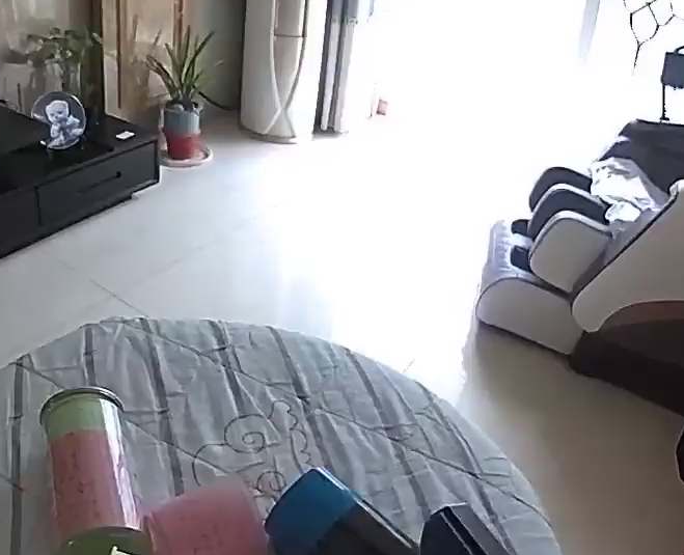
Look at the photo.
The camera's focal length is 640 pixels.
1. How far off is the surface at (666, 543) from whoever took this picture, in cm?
~138.7cm
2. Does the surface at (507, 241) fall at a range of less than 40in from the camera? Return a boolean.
false
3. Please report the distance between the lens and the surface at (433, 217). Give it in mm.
~2487mm
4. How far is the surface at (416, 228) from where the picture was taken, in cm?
~238.1cm
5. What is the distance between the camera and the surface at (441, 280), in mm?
~2113mm
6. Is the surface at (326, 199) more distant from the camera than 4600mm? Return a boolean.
false
